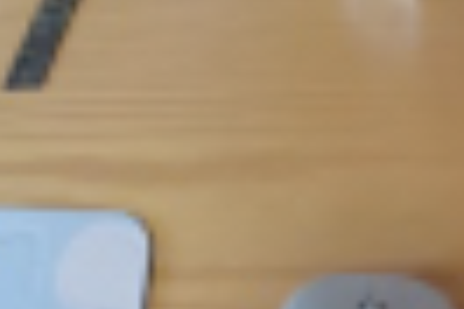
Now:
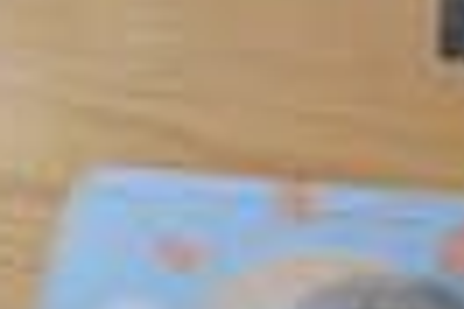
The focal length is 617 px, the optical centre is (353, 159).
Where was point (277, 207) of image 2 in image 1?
out of view
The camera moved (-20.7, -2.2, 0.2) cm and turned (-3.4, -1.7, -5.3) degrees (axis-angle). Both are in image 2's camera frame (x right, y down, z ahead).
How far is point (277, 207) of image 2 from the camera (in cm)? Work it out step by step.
In image 1: out of view, so can't triangulate
Depth ≈ 24.4 cm
